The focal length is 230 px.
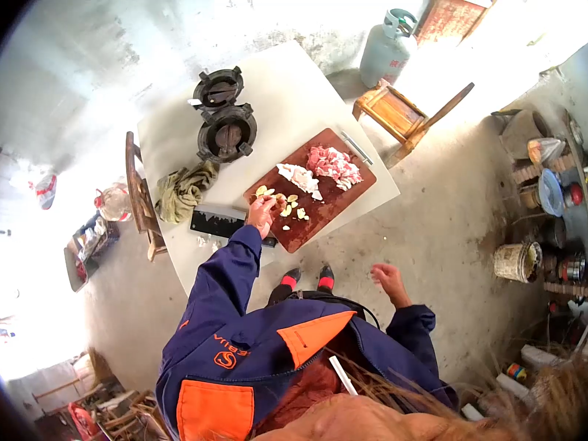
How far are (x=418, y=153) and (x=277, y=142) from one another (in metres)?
1.13

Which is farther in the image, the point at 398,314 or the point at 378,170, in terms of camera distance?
the point at 378,170

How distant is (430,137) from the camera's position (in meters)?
1.33

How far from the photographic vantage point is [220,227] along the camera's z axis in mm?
699

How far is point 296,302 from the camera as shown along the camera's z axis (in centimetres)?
30.0

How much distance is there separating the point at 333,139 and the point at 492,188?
1.62 metres

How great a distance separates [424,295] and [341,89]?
1648 millimetres

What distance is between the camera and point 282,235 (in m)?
0.67

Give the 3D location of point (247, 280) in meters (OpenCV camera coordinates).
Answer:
(-0.099, 0.127, 0.465)

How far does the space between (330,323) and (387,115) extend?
117.8 cm

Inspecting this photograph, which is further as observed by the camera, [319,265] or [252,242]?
[319,265]

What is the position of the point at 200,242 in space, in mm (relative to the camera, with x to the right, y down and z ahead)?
(-310, 74, 699)

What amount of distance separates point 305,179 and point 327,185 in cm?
7.0

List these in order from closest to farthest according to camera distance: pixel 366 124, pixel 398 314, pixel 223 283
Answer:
pixel 223 283, pixel 398 314, pixel 366 124

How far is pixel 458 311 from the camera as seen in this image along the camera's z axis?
1258 mm

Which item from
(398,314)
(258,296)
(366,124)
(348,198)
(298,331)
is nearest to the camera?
(298,331)

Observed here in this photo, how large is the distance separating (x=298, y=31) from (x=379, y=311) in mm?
1730

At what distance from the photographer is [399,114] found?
1.06 meters

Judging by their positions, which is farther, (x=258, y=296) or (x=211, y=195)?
(x=258, y=296)

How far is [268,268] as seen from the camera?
138.4 centimetres

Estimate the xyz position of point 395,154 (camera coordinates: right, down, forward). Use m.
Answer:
(0.584, -0.379, 1.179)

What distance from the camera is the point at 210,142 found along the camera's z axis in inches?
27.96

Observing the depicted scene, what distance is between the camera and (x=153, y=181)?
2.426ft
